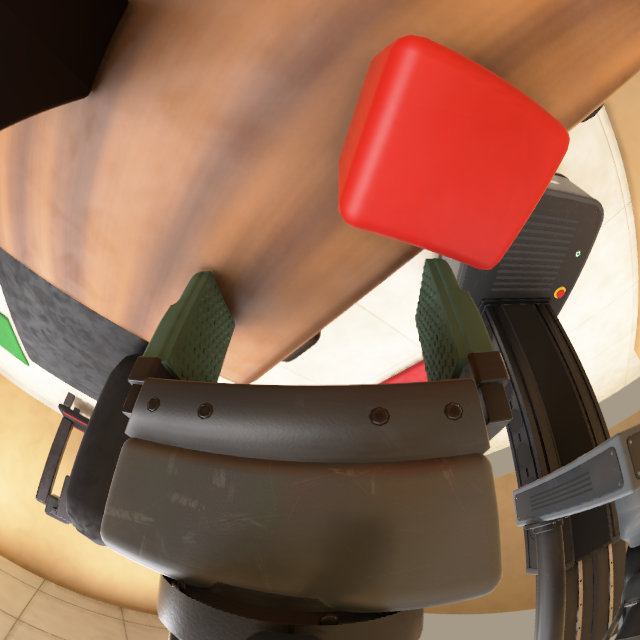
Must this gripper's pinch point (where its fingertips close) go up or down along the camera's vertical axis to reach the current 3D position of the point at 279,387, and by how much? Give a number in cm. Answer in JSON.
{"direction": "down", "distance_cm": 2.9}

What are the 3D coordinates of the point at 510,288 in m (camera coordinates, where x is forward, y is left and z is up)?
(0.687, -0.552, 0.091)

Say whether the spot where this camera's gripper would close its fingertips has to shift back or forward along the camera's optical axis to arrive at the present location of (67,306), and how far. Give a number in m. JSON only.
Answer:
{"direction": "forward", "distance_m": 0.324}

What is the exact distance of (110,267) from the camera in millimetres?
124

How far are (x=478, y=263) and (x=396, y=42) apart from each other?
0.174 feet

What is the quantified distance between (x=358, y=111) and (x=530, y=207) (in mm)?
48

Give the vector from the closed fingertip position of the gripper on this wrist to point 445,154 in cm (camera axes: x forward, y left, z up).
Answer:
(-8.7, -2.5, 2.0)

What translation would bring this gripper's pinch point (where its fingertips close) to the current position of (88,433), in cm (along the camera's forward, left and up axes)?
(23.1, 41.9, -21.8)

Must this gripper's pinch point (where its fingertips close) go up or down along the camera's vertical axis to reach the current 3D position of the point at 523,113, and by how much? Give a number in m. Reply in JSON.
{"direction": "up", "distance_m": 0.028}

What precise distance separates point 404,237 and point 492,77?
0.040 m

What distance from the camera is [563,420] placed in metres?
0.451

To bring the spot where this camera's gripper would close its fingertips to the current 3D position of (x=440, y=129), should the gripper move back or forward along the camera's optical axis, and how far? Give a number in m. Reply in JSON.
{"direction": "back", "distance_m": 0.091}

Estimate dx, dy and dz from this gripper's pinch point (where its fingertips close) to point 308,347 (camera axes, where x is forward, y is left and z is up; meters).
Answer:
(0.084, 0.008, -0.033)

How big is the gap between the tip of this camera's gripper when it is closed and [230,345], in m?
0.070

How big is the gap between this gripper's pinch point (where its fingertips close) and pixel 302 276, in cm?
1.2

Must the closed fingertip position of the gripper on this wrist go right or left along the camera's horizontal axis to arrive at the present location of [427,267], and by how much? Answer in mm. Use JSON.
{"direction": "right", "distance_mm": 45}

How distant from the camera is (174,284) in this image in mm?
132

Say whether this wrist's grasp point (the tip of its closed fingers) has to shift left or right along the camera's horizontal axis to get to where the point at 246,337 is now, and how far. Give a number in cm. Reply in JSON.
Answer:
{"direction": "left", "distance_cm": 4.2}

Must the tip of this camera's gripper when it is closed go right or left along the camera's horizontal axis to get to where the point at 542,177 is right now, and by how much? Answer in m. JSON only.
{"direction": "right", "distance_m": 0.049}

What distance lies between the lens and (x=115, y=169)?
0.278 ft
